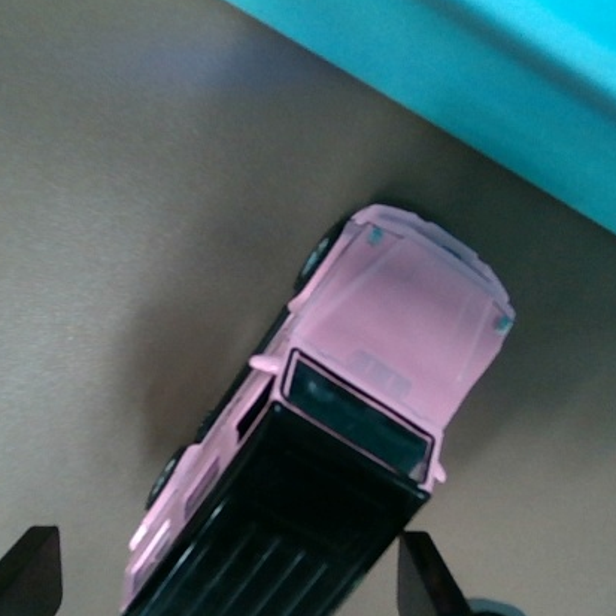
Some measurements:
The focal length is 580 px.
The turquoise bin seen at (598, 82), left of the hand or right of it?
Right
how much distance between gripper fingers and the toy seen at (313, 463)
Roughly 0.054 m
